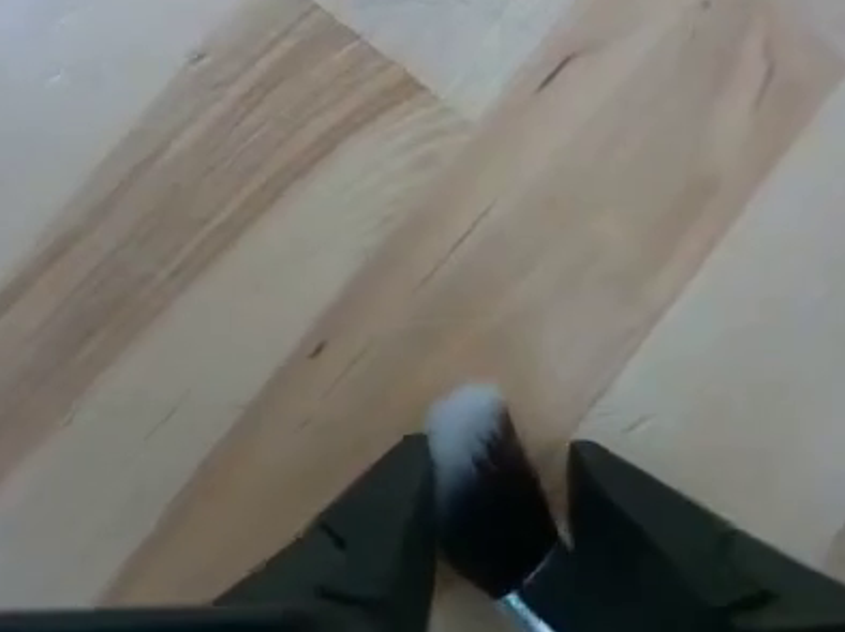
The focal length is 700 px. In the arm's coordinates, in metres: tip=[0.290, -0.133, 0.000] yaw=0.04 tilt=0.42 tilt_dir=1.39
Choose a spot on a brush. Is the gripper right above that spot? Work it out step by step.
Brush: pixel (496, 525)
Where the gripper would land: (507, 467)
Error right in the image ≈ -0.003 m
Error up in the image ≈ -0.008 m
Image right, in the arm's axes = (cos(yaw), sin(yaw)) = (cos(0.04), sin(0.04)) = (0.999, 0.040)
Image up, in the arm's axes = (-sin(yaw), cos(yaw)) = (-0.040, 0.999)
Move = error right × image right + error up × image up = -0.003 × (0.999, 0.040) + (-0.008) × (-0.040, 0.999) = (-0.003, -0.008) m
Target = tip + move = (0.290, -0.133) + (-0.003, -0.008) = (0.287, -0.141) m
Distance to move = √((-0.003)² + (-0.008)²) = 0.009 m
Lined up (within 0.02 m)? 0.009 < 0.02, so yes
